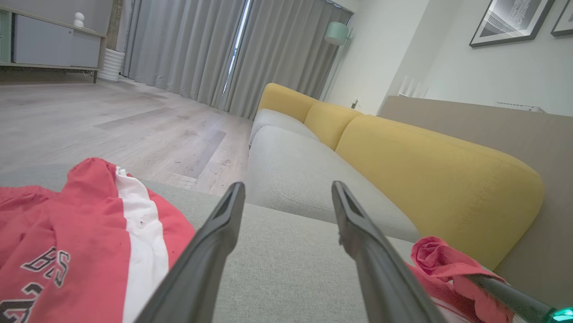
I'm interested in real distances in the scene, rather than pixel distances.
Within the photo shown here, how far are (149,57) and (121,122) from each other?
2141mm

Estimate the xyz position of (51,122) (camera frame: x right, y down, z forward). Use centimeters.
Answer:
(-131.7, -27.4, 116.6)

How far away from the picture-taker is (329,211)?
62.4cm

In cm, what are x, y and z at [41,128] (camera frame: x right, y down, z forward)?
(-126.8, -22.1, 106.9)

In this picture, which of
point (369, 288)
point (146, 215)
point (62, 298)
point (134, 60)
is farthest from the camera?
point (134, 60)

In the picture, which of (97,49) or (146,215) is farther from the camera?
(97,49)

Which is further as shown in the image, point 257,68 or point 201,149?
point 257,68

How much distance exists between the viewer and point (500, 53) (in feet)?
4.098

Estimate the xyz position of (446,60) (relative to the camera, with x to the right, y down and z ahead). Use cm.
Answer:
(122.9, -84.8, 163.4)

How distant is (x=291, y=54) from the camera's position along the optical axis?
331.1 cm

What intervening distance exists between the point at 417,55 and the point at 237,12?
254.9 centimetres

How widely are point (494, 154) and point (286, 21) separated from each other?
131.11 inches

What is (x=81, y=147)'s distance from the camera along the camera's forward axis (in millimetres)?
1047

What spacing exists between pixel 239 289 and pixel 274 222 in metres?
0.160

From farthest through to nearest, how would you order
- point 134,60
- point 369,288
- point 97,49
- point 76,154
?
point 134,60
point 97,49
point 76,154
point 369,288

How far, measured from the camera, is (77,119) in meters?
1.315

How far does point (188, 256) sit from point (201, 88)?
145.04 inches

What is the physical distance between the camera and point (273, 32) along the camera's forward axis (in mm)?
3180

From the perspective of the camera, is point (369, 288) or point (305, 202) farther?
point (305, 202)

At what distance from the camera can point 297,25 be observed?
3.191 meters

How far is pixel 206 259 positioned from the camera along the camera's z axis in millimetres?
68

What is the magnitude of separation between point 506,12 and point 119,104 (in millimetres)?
2910

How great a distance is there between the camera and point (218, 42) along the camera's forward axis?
123.42 inches
